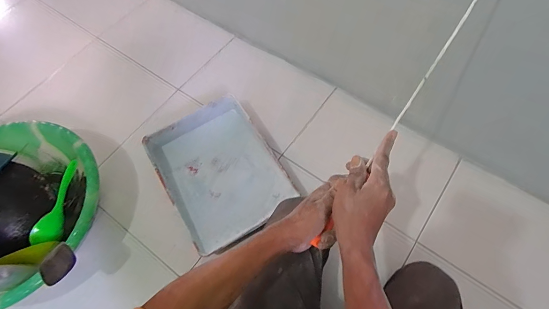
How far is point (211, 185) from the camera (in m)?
0.816
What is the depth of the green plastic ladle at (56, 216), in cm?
77.5
